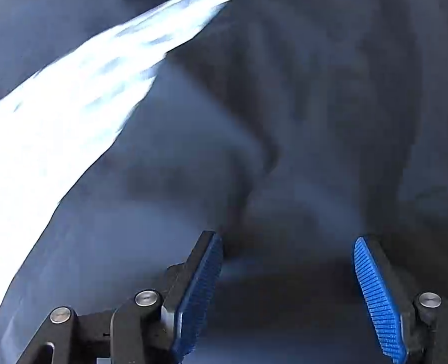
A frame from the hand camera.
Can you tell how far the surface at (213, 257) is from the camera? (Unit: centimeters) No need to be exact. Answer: 11
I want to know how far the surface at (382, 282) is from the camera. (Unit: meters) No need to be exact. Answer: 0.08
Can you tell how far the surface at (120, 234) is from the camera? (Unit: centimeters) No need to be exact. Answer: 14
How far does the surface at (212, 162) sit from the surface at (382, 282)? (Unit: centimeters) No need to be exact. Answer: 9
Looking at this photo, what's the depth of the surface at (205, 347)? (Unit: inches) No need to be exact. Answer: 5
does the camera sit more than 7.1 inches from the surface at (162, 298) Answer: no
